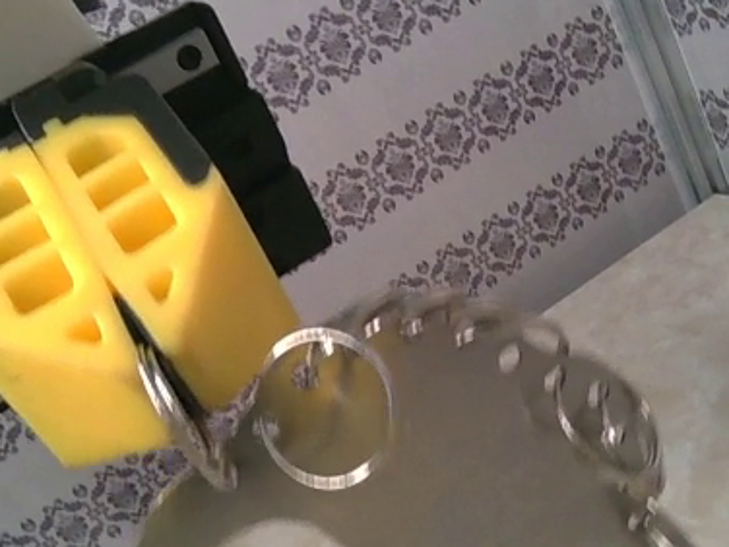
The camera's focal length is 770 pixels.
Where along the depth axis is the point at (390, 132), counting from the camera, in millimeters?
780
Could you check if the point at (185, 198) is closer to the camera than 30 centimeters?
Yes
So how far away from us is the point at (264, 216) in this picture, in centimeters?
19
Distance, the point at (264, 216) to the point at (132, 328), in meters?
0.08
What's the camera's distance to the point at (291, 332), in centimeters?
13
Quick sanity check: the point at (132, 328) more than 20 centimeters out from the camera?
No
